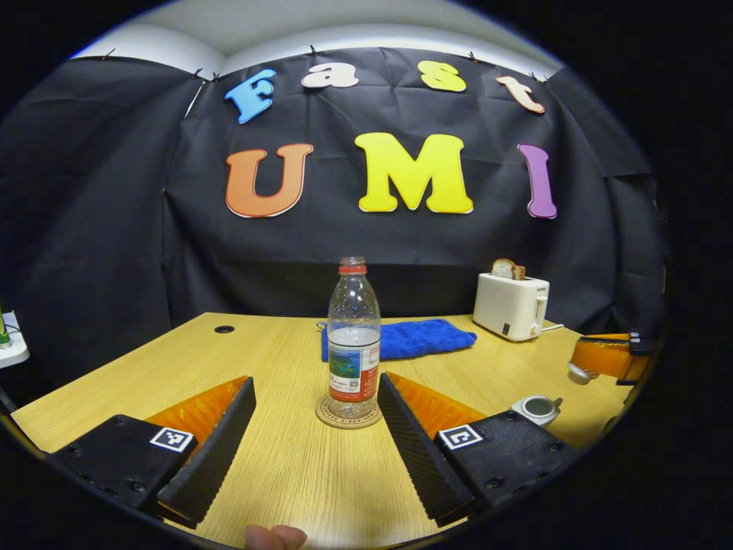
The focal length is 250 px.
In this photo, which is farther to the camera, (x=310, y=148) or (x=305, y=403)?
(x=310, y=148)

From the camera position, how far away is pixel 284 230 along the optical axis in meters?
0.623

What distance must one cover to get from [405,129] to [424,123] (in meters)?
0.079

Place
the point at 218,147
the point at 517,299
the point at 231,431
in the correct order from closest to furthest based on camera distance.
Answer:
the point at 231,431, the point at 517,299, the point at 218,147

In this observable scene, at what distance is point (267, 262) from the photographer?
628mm

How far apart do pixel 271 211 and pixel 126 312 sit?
582 millimetres

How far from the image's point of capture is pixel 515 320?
463 mm

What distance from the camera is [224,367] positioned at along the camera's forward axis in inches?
12.90

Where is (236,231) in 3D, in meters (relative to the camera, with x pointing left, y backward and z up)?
(0.371, -0.613, 0.148)

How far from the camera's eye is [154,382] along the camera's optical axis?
22.5 cm

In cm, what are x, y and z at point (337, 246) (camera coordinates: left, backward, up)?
(7.4, -63.2, 8.6)

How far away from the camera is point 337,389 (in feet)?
0.759

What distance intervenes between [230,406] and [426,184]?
693 millimetres

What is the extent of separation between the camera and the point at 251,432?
190mm

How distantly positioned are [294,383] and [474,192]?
2.318ft

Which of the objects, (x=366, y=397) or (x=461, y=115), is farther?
(x=461, y=115)

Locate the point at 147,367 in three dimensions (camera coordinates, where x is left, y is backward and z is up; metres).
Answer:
(0.367, -0.257, -0.188)

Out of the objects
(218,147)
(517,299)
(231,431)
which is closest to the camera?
(231,431)

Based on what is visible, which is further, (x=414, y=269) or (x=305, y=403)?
(x=414, y=269)

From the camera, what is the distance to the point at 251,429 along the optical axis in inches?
7.70

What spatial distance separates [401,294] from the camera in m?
0.668

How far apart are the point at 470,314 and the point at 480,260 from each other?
7.55 inches

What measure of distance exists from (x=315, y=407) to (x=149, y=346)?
1.317 ft
